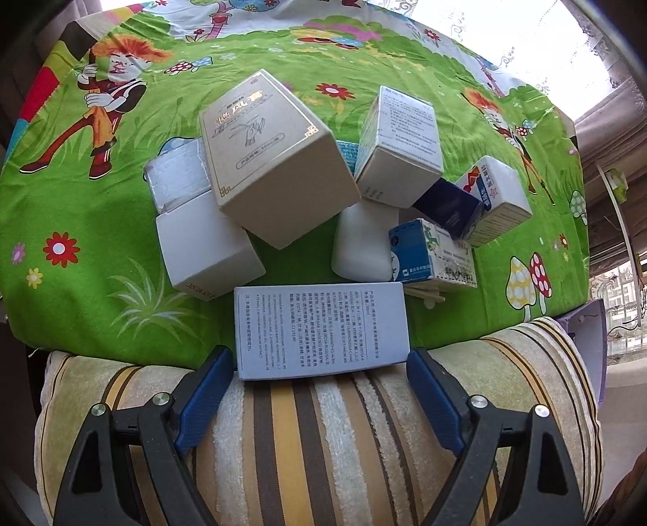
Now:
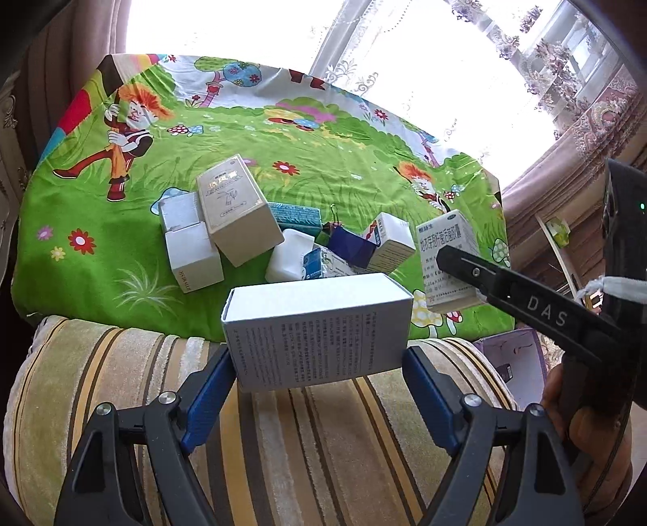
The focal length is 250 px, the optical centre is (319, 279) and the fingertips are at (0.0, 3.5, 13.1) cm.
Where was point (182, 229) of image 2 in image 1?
[180, 206]
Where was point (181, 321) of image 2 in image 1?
[208, 347]
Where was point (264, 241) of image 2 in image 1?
[326, 201]
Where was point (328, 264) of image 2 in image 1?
[435, 248]
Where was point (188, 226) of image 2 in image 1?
[191, 199]
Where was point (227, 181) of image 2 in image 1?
[246, 108]
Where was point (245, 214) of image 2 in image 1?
[287, 156]
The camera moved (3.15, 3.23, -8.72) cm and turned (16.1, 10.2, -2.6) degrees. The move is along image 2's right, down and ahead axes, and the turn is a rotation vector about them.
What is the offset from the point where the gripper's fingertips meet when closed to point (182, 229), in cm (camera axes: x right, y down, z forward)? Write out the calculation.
In image 1: (180, 206)
Lens distortion: too large to triangulate
Estimated depth ≈ 18.4 cm
Right of the camera ≈ -11.5 cm
Down from the camera ≈ -4.2 cm
Offset = (right, down, depth) - fingertips = (-11.5, -4.2, 18.4) - (0.0, 3.5, 13.1) = (-11.5, -7.7, 5.3) cm
Is that point where the fingertips would close? no
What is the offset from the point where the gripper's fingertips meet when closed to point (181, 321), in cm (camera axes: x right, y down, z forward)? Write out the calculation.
In image 1: (208, 347)
Lens distortion: significant, but it mostly cancels in the depth
Without the rotation = (208, 347) rotated by (-16.1, -10.2, 2.6) degrees = (123, 437)
Shift in y = 437 - 321 = 116 px
Pixels from centre = 437 - 279 = 158 px
Depth = (focal length × move down - pixels from centre × move ahead) / shift = (250 × 3.23 - 158 × (-8.72)) / 116 = (807.5 - (-1377.76)) / 116 = 2185.26 / 116 = 18.8 cm
Right of the camera ≈ -11.7 cm
Down from the camera ≈ 3.6 cm
Offset = (right, down, depth) - fingertips = (-11.7, 3.6, 18.8) - (0.0, 3.5, 13.1) = (-11.7, 0.1, 5.7) cm
Is that point where the fingertips would close? no
